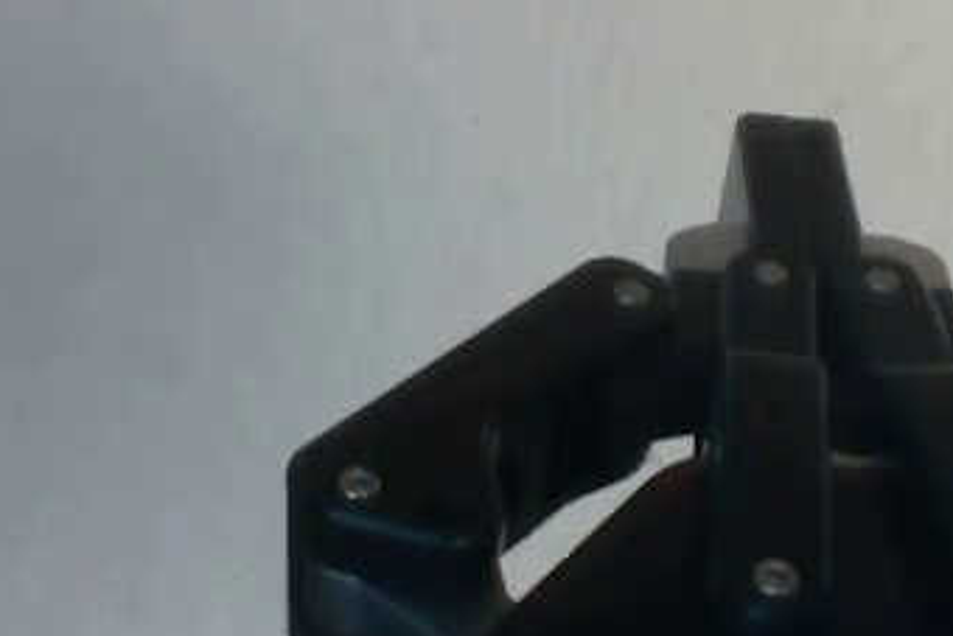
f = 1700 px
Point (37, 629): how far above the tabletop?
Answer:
roughly 0.00 m
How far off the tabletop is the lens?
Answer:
roughly 0.41 m
